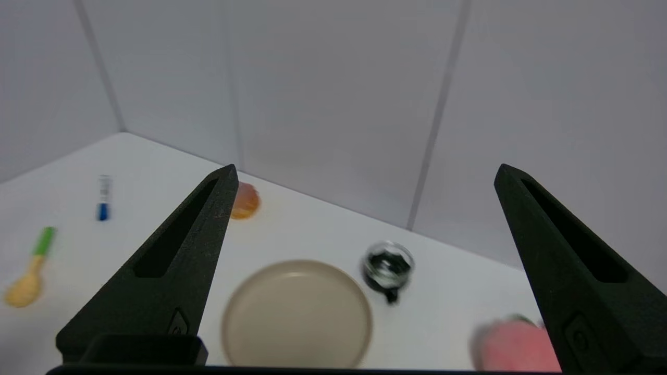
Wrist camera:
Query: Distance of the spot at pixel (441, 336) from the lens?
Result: 504 millimeters.
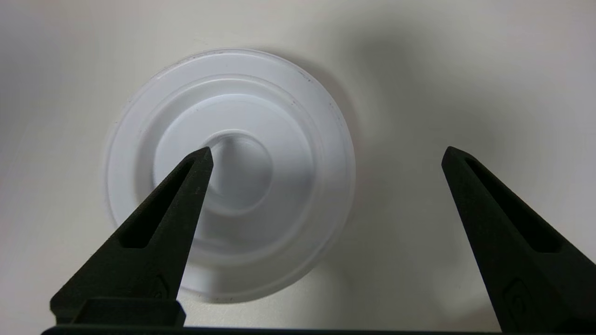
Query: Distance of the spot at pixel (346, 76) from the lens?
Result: 168 millimeters.
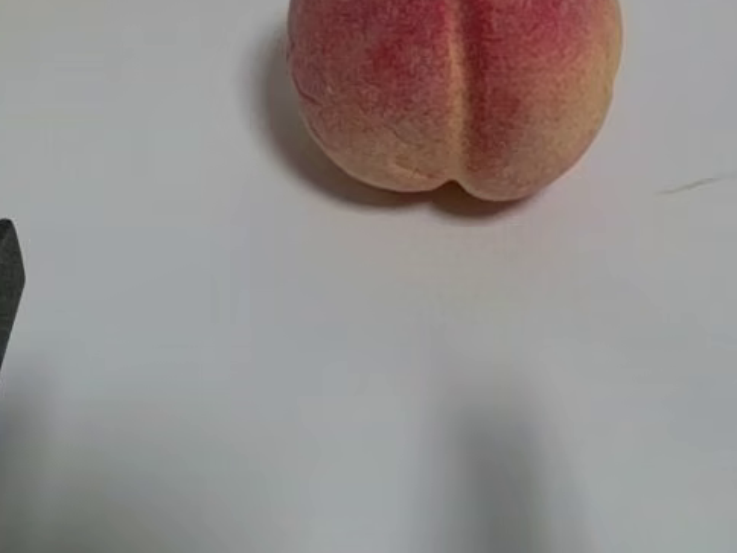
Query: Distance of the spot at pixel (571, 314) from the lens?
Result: 229 millimeters.
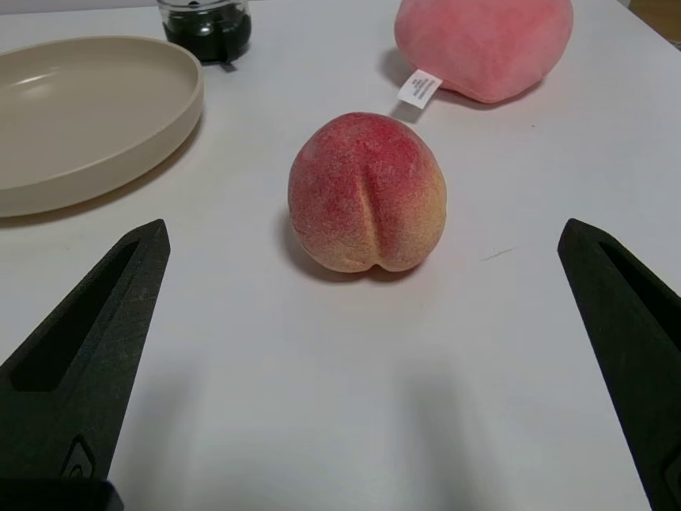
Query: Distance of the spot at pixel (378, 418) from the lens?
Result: 200 millimeters.
